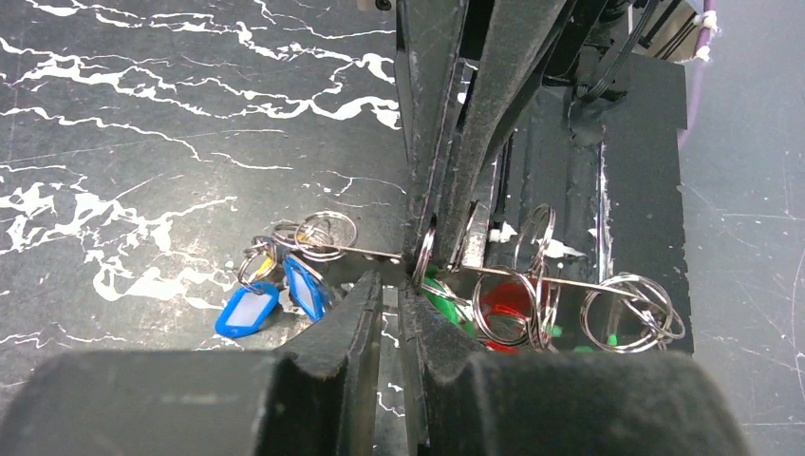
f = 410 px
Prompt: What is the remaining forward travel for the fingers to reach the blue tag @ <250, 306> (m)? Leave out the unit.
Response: 0.028

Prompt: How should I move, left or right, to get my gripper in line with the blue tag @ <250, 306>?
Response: left

